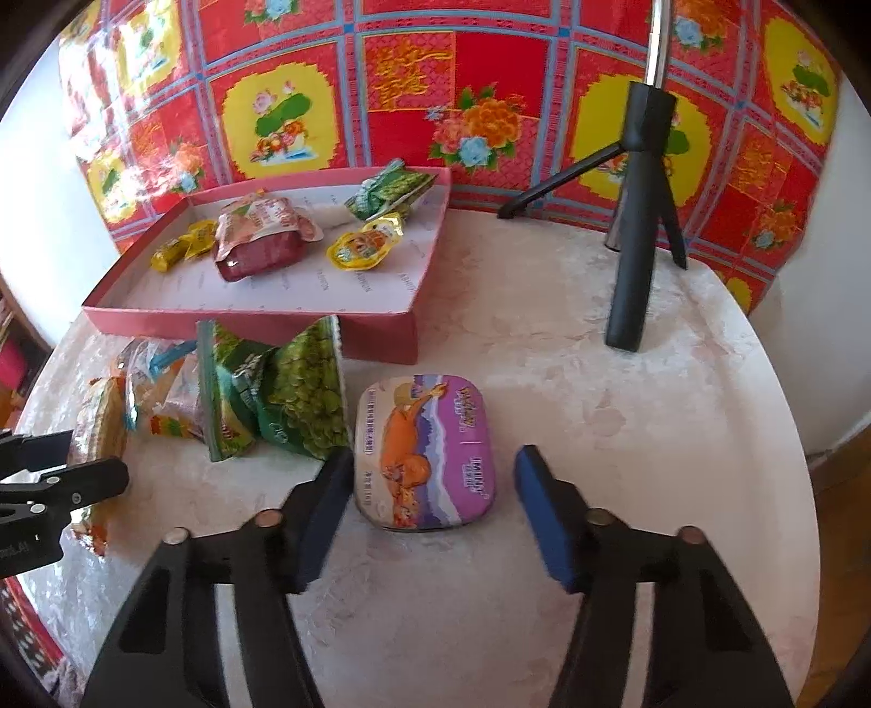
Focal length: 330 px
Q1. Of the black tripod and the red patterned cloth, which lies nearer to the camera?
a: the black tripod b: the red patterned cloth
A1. a

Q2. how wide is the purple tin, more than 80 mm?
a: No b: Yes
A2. a

